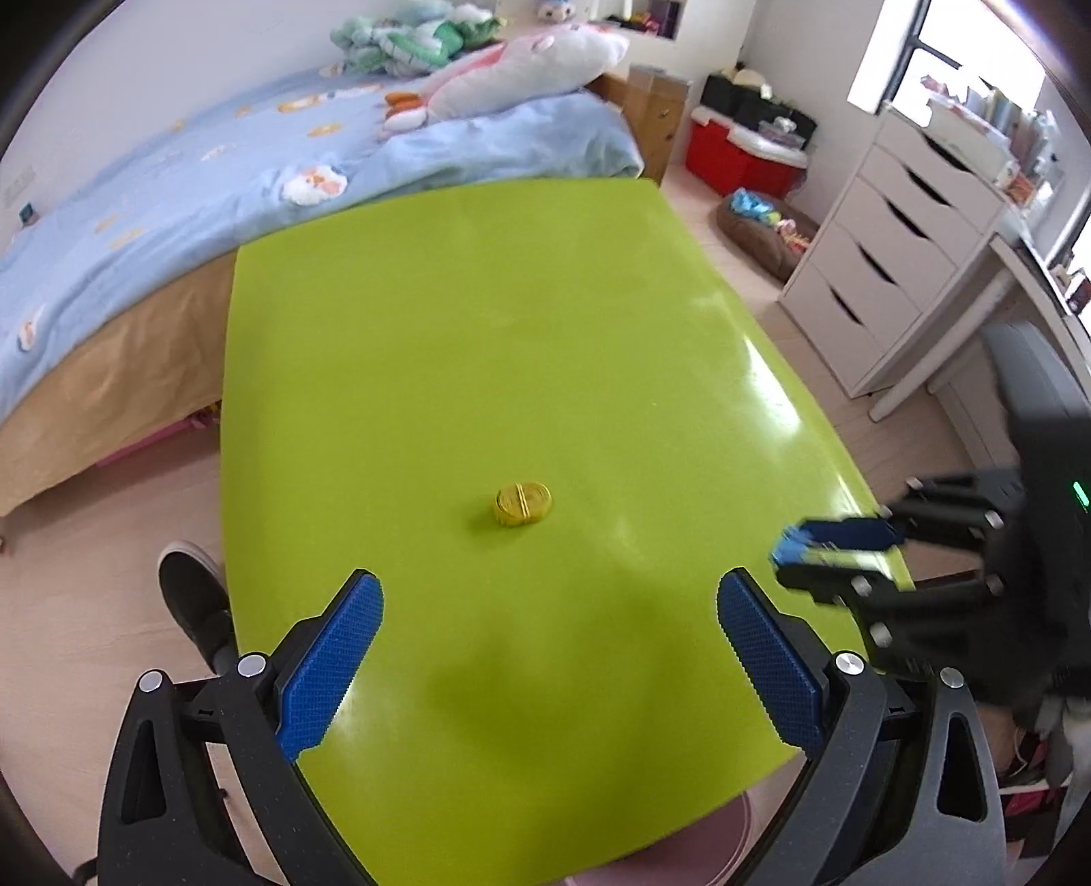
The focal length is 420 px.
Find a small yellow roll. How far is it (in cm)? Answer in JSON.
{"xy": [522, 503], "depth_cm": 22.0}
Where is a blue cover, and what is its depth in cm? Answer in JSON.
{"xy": [273, 157], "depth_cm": 40.8}
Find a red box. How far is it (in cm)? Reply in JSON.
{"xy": [737, 147], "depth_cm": 108.5}
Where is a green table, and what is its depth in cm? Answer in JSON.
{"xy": [478, 341], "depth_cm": 28.5}
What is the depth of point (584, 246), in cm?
35.7
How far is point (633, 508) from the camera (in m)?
0.24
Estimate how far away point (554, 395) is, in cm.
27.1
